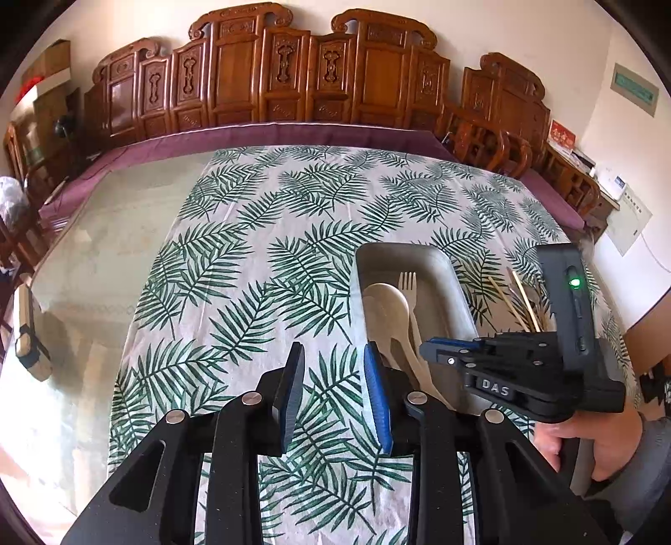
Question: Between the point at x=529, y=348 and the point at x=307, y=261, what's closest to the camera?
Answer: The point at x=529, y=348.

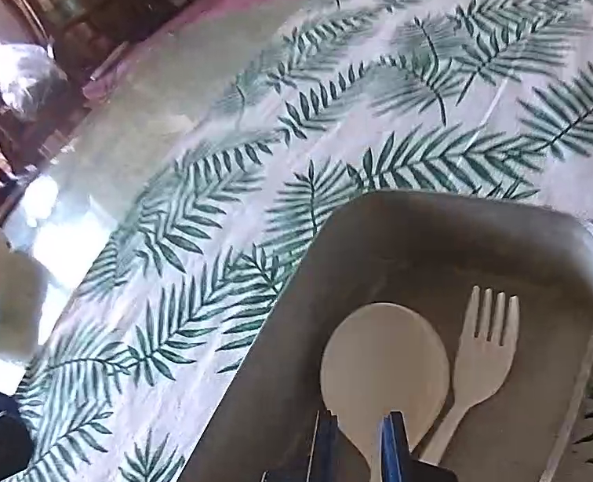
Question: Between the point at x=175, y=432 and the point at x=500, y=438, what's closest to the camera?
Answer: The point at x=500, y=438.

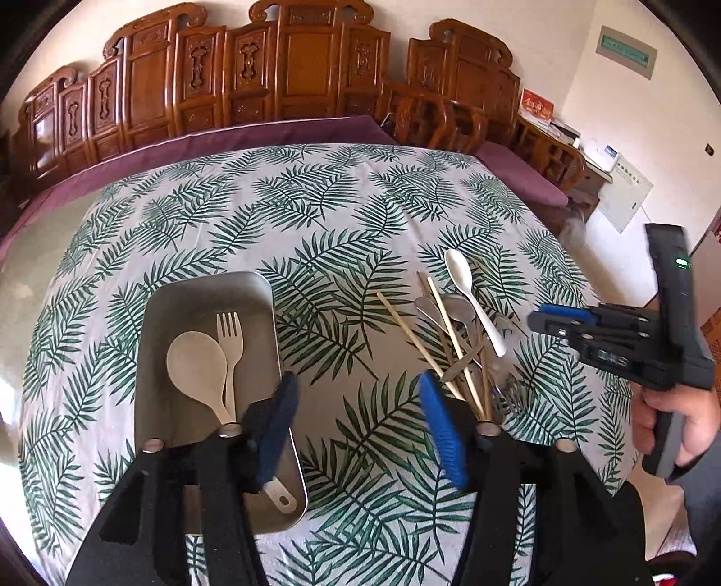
Question: Between the point at x=550, y=314 and the point at x=421, y=343, what's closest to the camera?
Answer: The point at x=550, y=314.

